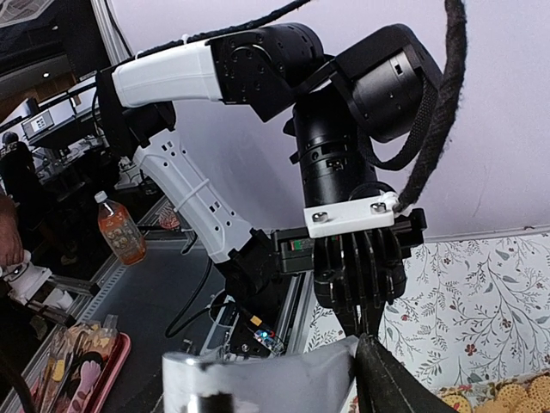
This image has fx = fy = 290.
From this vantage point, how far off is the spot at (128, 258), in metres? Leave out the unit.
0.682
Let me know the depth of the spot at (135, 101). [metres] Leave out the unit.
0.294
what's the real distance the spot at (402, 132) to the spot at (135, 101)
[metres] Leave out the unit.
0.279
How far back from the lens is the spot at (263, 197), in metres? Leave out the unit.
0.642
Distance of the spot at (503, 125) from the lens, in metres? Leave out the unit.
0.407
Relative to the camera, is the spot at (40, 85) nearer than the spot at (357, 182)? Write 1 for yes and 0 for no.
0
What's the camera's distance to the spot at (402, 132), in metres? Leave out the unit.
0.177
